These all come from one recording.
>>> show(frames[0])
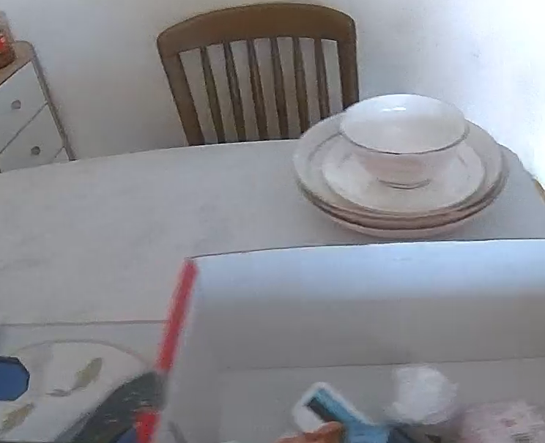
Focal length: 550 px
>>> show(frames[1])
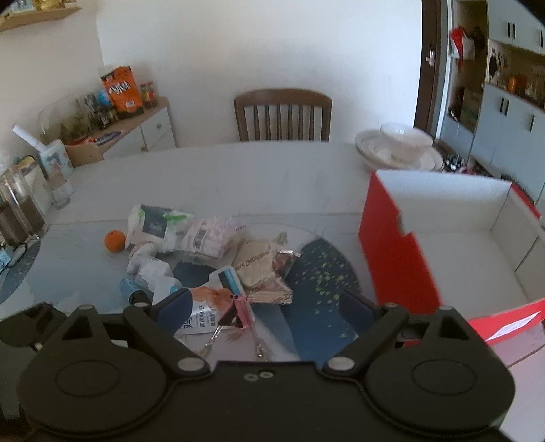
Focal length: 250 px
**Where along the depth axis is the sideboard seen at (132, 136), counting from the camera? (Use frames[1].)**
33.1 inches.

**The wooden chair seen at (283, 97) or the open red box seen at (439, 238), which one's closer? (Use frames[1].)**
The open red box.

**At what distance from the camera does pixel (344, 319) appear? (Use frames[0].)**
13.6 inches.

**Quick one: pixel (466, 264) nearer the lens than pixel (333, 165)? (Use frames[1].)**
Yes.

